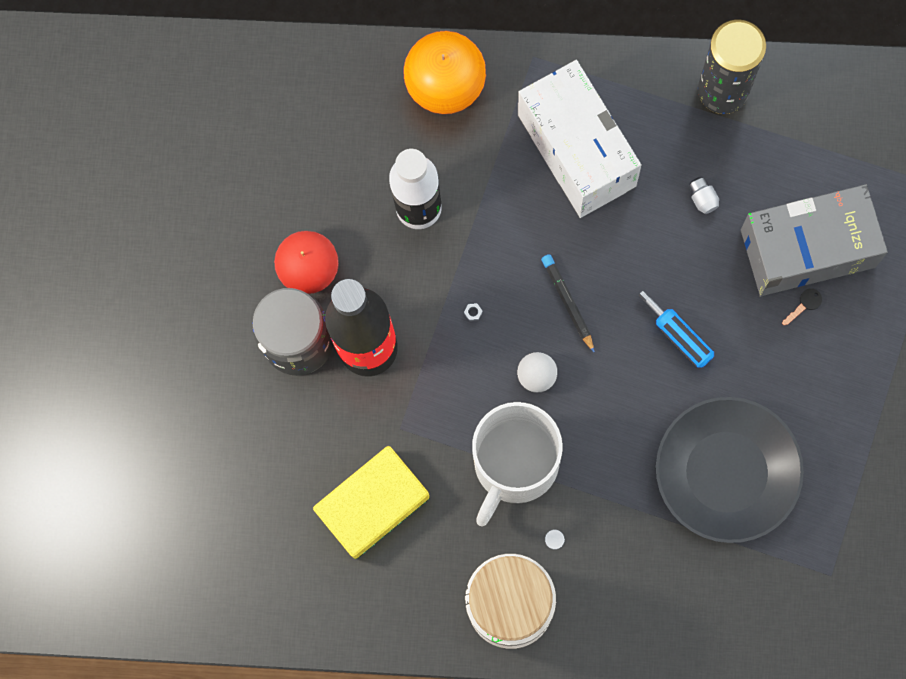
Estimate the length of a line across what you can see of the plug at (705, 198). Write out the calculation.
Real size ≈ 3.7 cm
Opposite edges: (694, 179), (712, 210)
Apparent size = sqrt((712 - 694)^2 + (210 - 179)^2) = 36 px
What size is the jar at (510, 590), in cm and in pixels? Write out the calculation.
Real size ≈ 8.8 cm
Opposite edges: (510, 554), (510, 648)
Apparent size = 648 - 554 = 94 px
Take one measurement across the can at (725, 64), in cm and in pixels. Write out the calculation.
Real size ≈ 5.1 cm
Opposite edges: (706, 58), (756, 75)
Apparent size = sqrt((756 - 706)^2 + (75 - 58)^2) = 53 px
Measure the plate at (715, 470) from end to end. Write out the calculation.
Real size ≈ 14.4 cm
Opposite edges: (656, 470), (802, 470)
Apparent size = 802 - 656 = 146 px
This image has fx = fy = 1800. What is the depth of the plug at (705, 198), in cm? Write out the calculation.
Depth = focal length * real size / apparent size = 1800 * 3.7 / 36 = 185.0 cm
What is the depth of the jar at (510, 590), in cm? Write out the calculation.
Depth = focal length * real size / apparent size = 1800 * 8.8 / 94 = 168.5 cm
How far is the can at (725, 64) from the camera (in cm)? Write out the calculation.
Depth = focal length * real size / apparent size = 1800 * 5.1 / 53 = 173.2 cm
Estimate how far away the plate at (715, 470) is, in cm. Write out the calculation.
Depth = focal length * real size / apparent size = 1800 * 14.4 / 146 = 177.5 cm
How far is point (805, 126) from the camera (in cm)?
186.1
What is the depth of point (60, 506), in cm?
180.3
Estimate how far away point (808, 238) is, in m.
1.771
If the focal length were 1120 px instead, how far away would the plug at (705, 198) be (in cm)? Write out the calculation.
Depth = focal length * real size / apparent size = 1120 * 3.7 / 36 = 115.1 cm
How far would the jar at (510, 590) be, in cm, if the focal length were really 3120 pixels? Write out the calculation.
Depth = focal length * real size / apparent size = 3120 * 8.8 / 94 = 292.1 cm
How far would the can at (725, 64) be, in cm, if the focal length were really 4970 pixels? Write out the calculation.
Depth = focal length * real size / apparent size = 4970 * 5.1 / 53 = 478.2 cm
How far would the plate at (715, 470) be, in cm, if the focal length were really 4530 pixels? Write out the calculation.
Depth = focal length * real size / apparent size = 4530 * 14.4 / 146 = 446.8 cm
